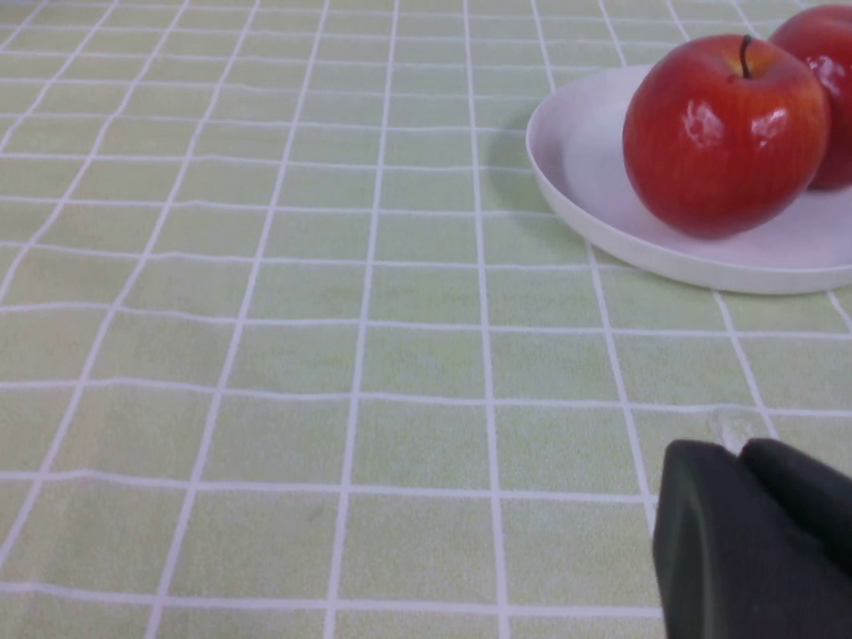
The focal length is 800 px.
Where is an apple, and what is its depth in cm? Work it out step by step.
Pixel: (726, 129)
Edges: (643, 81), (805, 189)
Apparent size = sqrt((805 - 643)**2 + (189 - 81)**2) = 195 px
True size ~ 7.8 cm
Distance from the camera = focal length * true size / apparent size = 800 * 7.8 / 195 = 32.0 cm
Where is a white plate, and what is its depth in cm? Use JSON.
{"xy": [800, 252], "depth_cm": 35.1}
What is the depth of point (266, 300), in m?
0.330
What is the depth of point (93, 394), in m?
0.290
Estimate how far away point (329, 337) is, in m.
0.313
